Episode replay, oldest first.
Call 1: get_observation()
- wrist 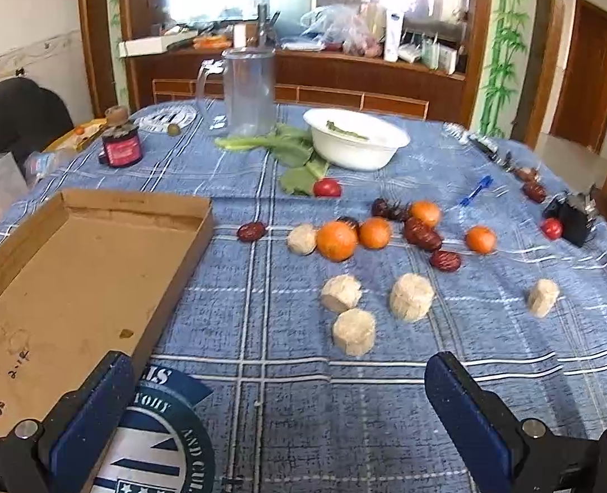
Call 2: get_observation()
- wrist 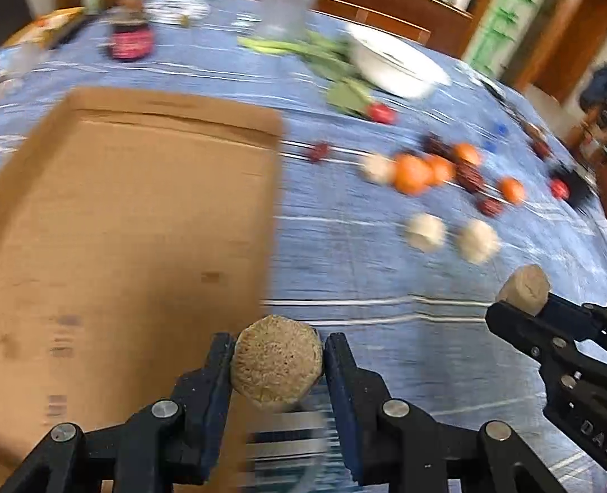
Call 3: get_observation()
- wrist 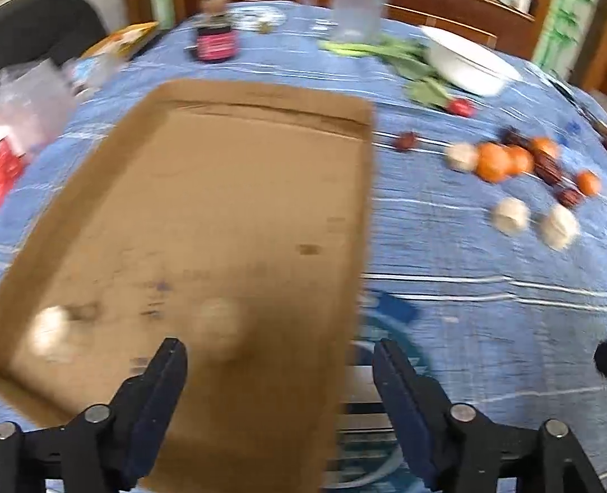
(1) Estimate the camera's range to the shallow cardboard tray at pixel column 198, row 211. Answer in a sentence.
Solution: The camera is 23.6 cm from the shallow cardboard tray at pixel column 198, row 211.
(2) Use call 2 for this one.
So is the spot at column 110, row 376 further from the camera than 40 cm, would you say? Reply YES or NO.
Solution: NO
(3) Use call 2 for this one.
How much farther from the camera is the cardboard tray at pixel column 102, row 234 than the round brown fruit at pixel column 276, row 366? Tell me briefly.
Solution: Around 10.6 cm, I think.
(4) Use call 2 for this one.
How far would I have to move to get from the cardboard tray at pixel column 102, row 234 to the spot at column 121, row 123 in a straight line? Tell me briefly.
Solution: About 12.8 cm.
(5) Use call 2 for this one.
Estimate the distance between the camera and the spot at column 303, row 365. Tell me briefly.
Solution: Depth: 10.3 cm.
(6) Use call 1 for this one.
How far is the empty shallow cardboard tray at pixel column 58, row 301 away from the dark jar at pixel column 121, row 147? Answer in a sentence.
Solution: That's roughly 27.5 cm.
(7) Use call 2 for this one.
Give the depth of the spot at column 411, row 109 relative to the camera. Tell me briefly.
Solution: 41.8 cm or so.
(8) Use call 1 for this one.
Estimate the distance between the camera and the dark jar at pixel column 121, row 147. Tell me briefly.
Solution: About 43.7 cm.
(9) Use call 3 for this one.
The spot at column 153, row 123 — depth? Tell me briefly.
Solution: Looks like 29.0 cm.
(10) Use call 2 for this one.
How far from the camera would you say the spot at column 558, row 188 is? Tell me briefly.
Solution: About 40.6 cm.
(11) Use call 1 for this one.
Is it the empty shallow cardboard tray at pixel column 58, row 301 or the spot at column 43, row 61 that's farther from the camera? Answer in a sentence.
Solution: The spot at column 43, row 61 sits farther back.
